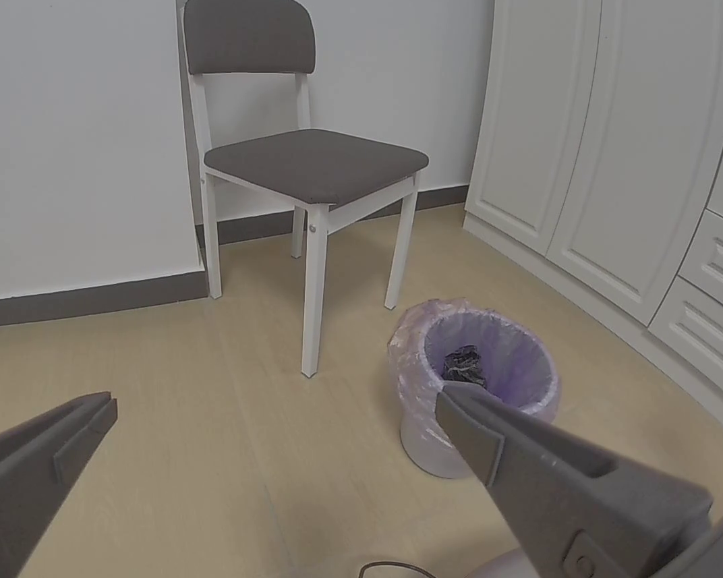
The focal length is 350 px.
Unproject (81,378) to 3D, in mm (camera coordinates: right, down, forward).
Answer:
(-604, 232, 619)

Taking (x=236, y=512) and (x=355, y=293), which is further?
(x=355, y=293)

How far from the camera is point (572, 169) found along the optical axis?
38.85 inches

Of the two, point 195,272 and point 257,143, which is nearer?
point 257,143

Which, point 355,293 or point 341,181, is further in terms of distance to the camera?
point 355,293

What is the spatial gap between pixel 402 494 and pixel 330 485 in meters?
0.125

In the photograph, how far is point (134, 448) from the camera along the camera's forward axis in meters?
0.544

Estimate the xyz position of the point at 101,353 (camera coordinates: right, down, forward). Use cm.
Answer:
(-60.3, 18.1, 68.6)

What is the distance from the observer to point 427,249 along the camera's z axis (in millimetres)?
1301

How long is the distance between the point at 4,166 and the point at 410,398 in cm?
92.9

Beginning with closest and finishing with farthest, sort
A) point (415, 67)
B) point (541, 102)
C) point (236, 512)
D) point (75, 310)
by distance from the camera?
point (236, 512)
point (75, 310)
point (541, 102)
point (415, 67)

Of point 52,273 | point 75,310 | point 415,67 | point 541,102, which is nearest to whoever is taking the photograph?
point 52,273

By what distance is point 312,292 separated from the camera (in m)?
0.638

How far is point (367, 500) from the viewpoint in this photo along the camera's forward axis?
57.9 cm

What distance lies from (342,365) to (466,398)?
744 mm

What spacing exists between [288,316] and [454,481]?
54.8 cm

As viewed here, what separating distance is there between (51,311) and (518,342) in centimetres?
108.5

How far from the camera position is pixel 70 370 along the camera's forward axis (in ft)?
2.041

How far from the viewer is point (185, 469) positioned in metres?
0.545

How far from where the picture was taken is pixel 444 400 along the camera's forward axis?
0.326 feet

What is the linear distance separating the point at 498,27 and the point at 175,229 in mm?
1233

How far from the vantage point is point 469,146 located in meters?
1.525

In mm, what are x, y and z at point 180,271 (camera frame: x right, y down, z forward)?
(-473, -36, 839)
